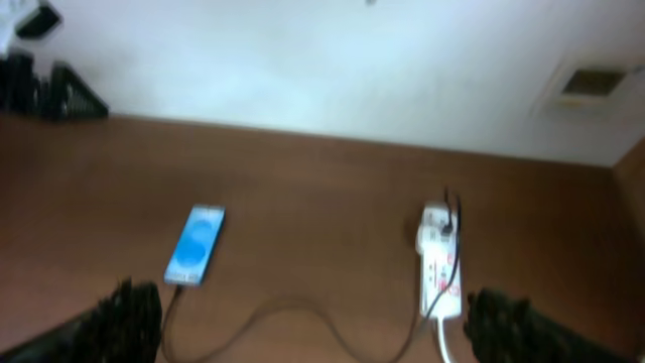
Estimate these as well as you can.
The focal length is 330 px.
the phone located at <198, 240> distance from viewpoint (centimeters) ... 63.9
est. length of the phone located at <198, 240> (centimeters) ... 16.1
